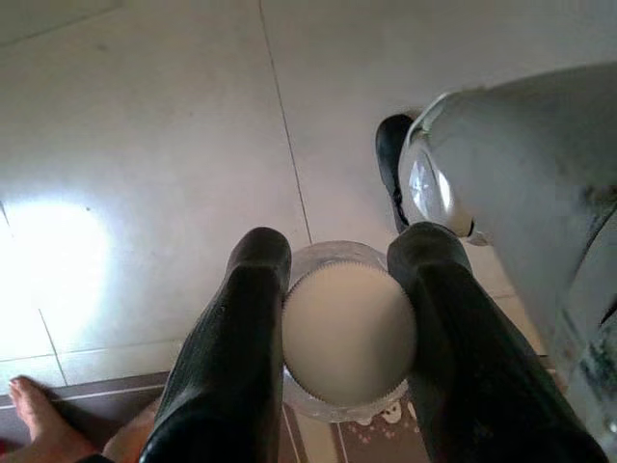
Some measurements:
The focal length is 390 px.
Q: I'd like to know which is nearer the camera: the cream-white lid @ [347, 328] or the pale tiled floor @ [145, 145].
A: cream-white lid
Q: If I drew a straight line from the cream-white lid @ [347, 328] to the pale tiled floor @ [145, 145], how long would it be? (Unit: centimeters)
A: 65.8
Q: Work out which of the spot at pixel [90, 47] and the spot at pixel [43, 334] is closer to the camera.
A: spot at pixel [90, 47]
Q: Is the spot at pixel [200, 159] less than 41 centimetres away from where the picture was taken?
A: no
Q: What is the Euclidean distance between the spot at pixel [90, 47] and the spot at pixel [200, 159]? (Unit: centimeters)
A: 24.9
